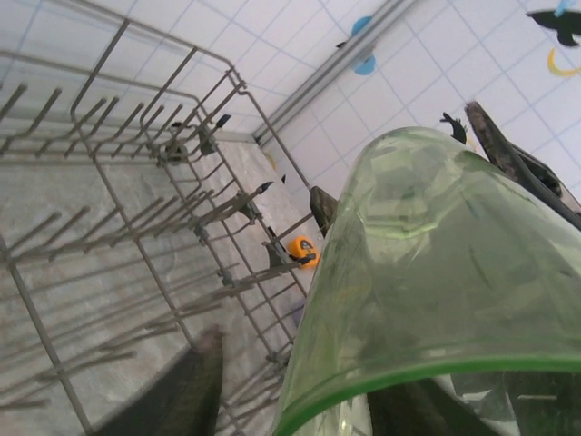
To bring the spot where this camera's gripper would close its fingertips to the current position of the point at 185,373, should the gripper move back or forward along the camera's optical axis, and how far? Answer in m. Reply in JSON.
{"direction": "back", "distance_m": 0.020}

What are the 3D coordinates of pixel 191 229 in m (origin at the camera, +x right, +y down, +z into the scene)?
(-0.127, 0.012, 0.461)

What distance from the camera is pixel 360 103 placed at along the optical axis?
73.7 cm

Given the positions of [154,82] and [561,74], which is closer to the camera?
[154,82]

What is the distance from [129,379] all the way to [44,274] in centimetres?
11.7

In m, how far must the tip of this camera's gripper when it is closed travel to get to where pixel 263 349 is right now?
0.374

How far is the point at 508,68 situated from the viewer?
2.010 feet

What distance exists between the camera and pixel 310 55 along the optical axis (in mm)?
670

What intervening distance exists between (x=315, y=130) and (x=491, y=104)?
13.53 inches

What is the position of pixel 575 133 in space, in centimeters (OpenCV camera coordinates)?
(47.6, -14.3, 58.6)

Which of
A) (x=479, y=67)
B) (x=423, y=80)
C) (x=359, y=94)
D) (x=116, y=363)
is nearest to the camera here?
(x=116, y=363)

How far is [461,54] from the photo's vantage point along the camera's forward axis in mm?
641

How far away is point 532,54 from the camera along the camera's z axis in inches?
23.41

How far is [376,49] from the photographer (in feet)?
2.311

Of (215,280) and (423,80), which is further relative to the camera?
(423,80)

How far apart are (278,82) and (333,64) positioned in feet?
0.411

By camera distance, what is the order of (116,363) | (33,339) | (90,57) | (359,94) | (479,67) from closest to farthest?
(33,339) → (116,363) → (90,57) → (479,67) → (359,94)

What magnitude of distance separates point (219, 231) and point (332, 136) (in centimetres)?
38.1

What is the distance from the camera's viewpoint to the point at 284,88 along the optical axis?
727 millimetres

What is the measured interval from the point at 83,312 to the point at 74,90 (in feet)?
0.884

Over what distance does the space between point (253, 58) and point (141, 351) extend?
466 millimetres

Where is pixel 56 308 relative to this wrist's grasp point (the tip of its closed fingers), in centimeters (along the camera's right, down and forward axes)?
(-19.8, 4.2, 20.1)

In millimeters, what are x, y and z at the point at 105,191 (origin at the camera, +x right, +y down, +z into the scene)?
(-210, -33, 404)

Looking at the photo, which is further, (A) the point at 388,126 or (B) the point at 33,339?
(A) the point at 388,126

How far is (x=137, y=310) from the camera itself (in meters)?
0.350

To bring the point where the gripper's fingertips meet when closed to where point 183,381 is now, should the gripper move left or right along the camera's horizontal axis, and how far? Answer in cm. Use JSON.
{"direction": "left", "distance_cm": 2.3}

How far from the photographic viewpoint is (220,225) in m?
0.522
